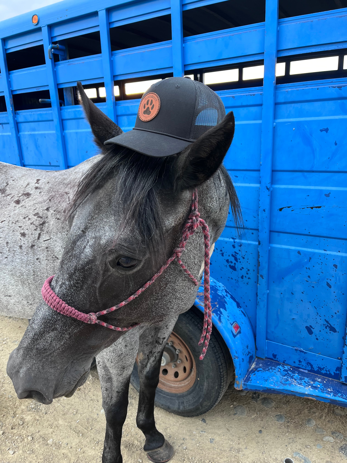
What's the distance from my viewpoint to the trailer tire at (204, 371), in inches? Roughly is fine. Approximately 93 inches.
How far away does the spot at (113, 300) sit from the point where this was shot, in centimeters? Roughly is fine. The depth is 136 centimeters.
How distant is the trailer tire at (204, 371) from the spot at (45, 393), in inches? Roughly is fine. It's about 49 inches.
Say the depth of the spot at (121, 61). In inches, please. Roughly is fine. Approximately 94 inches.
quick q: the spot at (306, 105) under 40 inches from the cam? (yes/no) no
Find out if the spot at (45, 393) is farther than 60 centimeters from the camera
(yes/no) yes
